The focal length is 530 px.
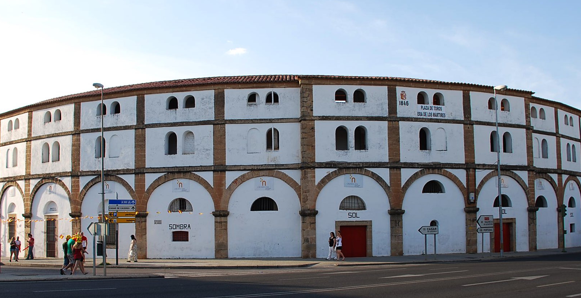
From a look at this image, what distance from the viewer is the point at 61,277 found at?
20744 millimetres

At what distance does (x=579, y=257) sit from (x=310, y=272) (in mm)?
16314

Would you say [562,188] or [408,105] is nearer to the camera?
[408,105]

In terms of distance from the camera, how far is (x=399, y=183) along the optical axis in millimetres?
31430

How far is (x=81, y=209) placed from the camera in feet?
109

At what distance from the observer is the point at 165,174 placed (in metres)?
31.8

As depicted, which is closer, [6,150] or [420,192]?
[420,192]

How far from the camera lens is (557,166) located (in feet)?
125

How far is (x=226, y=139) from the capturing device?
3132cm

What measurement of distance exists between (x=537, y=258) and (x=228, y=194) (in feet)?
58.2

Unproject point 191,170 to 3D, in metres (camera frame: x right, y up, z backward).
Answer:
(-5.94, -1.28, -31.41)

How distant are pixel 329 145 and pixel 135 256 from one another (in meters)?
12.9

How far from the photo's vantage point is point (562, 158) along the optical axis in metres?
38.8

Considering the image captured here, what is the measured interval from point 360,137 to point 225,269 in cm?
1191

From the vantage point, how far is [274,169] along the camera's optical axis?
102ft

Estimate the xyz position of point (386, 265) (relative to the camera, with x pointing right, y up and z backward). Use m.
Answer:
(4.88, -5.89, -26.68)

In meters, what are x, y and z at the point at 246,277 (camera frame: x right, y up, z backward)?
(-1.73, -5.03, -20.51)

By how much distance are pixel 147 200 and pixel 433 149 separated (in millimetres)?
17661

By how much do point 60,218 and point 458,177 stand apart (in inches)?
1006

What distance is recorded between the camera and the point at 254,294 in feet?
47.7
